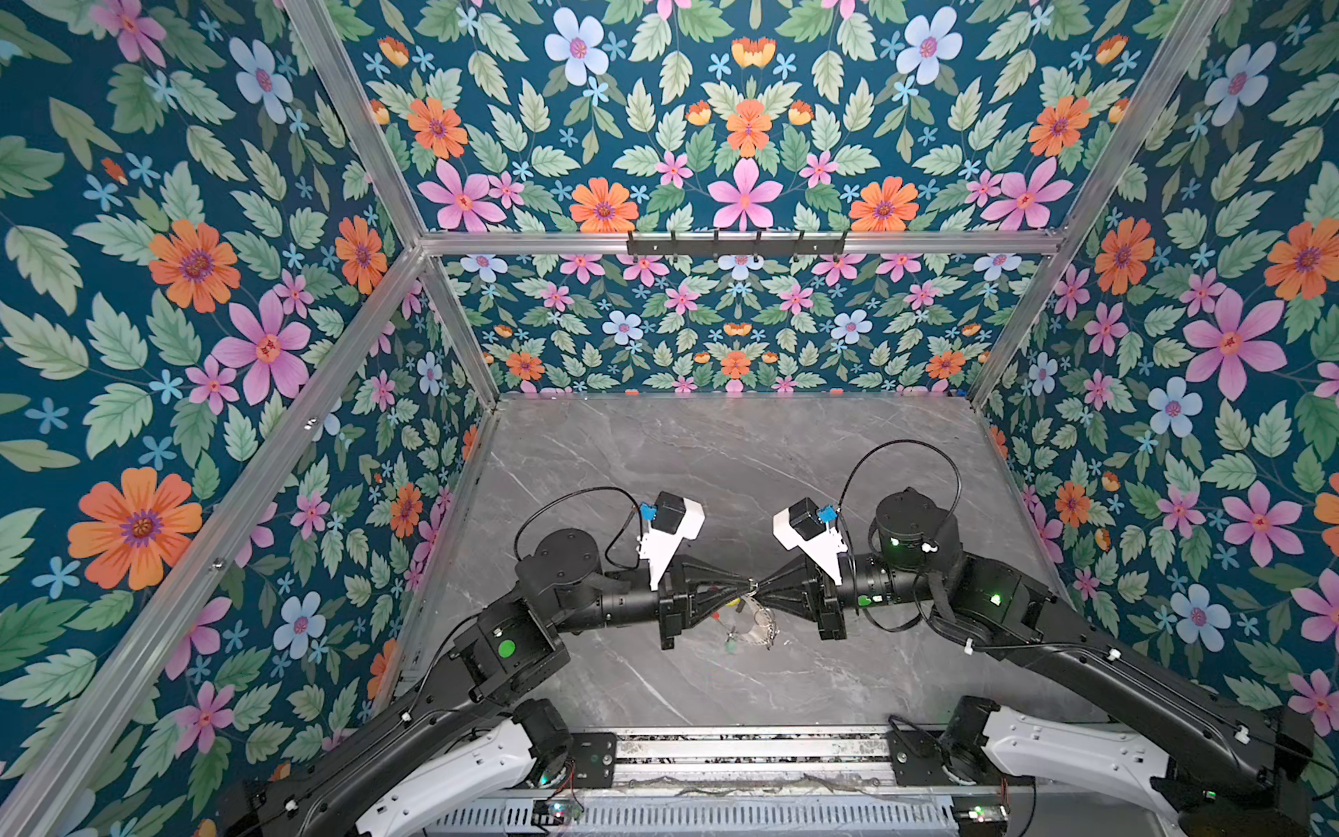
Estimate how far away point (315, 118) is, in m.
0.734
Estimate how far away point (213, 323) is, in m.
0.588
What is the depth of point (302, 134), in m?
0.707
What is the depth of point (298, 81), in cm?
70.1
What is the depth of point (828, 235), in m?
0.981
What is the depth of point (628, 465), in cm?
110.3
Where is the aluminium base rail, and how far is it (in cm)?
(814, 782), 74.3 cm
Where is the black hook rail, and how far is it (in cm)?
(714, 245), 93.9 cm
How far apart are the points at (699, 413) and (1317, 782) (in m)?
1.058
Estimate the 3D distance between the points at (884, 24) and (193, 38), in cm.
83.5
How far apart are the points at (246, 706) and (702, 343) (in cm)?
94.7
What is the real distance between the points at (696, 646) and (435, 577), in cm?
52.7
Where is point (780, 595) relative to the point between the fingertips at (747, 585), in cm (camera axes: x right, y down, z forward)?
4.1, 2.1, 3.4
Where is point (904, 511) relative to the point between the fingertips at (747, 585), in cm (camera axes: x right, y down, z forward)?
14.8, -8.8, -5.9
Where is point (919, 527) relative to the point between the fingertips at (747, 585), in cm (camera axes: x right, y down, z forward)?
15.4, -7.6, -8.1
